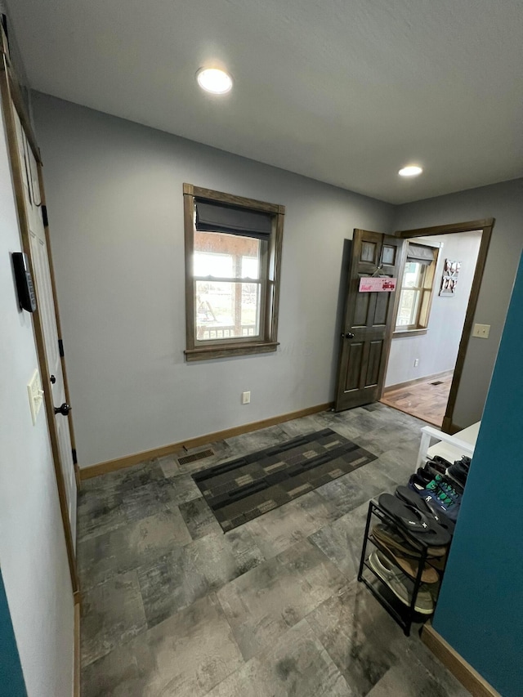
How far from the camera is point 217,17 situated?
41.9 inches

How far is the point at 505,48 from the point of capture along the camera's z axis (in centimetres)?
114

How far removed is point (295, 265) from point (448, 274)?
3172 millimetres

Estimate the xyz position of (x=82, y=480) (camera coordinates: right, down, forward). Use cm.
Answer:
(-133, 98, 202)

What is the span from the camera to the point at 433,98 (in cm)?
145

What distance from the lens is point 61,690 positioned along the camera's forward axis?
80 centimetres

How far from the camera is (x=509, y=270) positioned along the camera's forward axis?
2.49 meters

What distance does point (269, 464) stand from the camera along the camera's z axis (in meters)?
2.29

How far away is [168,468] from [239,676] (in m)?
1.36

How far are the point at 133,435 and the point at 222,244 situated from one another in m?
1.77

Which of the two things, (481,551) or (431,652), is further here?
(431,652)

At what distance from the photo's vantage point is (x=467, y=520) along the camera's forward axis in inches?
39.4

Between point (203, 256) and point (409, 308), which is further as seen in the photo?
point (409, 308)

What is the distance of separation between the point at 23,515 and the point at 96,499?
1529 mm

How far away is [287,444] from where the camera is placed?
102 inches

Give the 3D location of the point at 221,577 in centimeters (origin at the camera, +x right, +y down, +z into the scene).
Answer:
(-21, 118, 140)

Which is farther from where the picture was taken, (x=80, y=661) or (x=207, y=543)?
(x=207, y=543)

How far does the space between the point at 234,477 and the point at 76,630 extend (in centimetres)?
114

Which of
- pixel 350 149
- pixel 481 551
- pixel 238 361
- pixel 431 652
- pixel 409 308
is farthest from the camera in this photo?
pixel 409 308

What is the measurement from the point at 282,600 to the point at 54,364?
5.41 feet

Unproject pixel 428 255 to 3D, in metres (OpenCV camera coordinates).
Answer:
(2.51, -1.40, 4.10)

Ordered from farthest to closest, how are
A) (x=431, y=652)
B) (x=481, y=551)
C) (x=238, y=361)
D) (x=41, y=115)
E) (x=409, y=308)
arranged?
(x=409, y=308), (x=238, y=361), (x=41, y=115), (x=431, y=652), (x=481, y=551)

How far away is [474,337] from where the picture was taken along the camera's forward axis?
9.05 ft
